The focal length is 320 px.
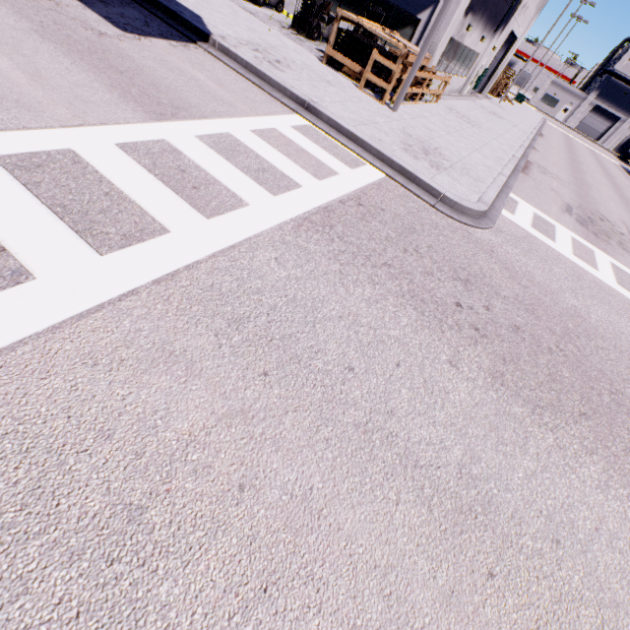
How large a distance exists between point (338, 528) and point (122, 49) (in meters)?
9.42

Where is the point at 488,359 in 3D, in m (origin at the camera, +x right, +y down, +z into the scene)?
(2.47, 0.64, 4.48)

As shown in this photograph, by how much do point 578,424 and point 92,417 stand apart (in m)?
5.63

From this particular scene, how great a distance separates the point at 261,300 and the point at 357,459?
1.93m

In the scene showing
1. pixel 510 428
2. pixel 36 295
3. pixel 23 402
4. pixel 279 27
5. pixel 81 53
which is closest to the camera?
pixel 23 402

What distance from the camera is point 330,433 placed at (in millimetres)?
2887

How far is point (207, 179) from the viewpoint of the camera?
475 cm

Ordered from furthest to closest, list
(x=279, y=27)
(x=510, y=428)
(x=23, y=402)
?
(x=279, y=27) > (x=510, y=428) > (x=23, y=402)

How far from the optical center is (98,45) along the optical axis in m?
6.36

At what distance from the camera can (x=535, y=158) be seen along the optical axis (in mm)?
18656

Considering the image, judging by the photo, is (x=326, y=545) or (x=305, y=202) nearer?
(x=326, y=545)

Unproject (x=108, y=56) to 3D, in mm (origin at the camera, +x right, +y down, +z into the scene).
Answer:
(-4066, -5095, 6211)

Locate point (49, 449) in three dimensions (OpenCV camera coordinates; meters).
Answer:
(-1.76, 0.89, 2.09)

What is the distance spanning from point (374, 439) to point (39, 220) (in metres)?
3.99

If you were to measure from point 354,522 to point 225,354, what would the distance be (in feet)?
5.87

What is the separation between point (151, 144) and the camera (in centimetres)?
481

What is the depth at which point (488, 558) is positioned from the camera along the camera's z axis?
269 centimetres

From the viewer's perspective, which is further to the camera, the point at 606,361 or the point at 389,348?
the point at 606,361

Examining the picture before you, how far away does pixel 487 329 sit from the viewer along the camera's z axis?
497cm

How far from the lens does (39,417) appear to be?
2176 millimetres

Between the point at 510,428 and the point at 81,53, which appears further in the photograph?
the point at 81,53

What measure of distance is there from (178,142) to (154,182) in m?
1.36

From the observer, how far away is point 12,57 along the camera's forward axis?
194 inches
